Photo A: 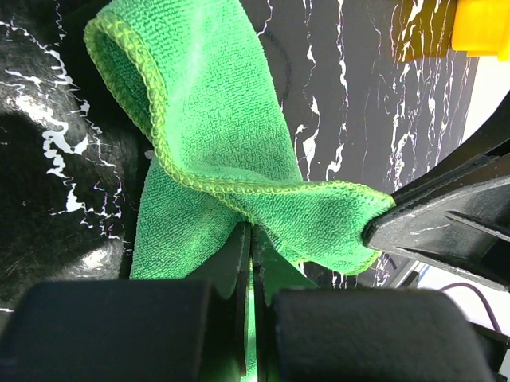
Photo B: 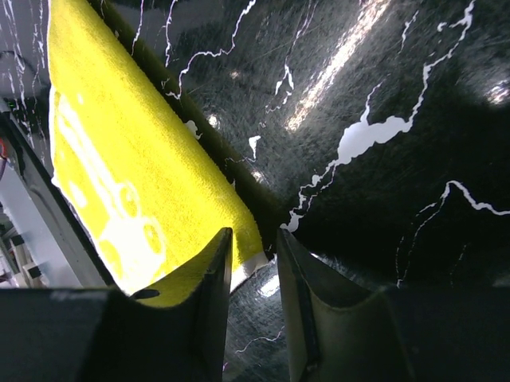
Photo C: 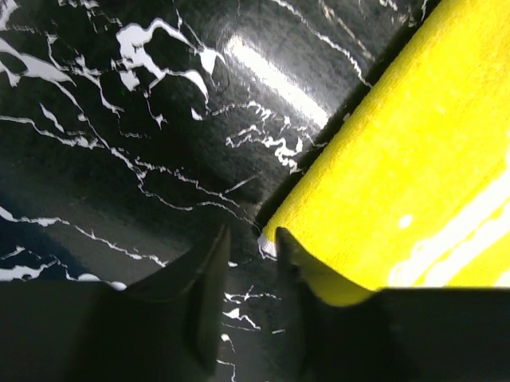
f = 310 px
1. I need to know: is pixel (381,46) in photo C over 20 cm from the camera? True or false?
False.
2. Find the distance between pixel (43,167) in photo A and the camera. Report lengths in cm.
11.2
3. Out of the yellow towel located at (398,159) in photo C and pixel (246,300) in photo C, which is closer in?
yellow towel located at (398,159) in photo C
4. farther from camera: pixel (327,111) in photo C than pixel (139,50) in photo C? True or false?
True.
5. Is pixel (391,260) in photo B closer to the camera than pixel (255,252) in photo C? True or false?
True.
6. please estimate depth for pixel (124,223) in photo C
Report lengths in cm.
15.4
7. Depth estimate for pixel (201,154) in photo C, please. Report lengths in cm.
14.8
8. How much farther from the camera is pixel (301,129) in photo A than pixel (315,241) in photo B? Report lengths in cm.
7.3
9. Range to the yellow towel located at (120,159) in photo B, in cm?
22.6
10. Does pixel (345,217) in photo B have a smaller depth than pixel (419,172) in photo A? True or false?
True.
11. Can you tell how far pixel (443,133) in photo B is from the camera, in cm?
9.2
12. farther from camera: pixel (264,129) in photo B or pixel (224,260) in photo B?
pixel (264,129) in photo B
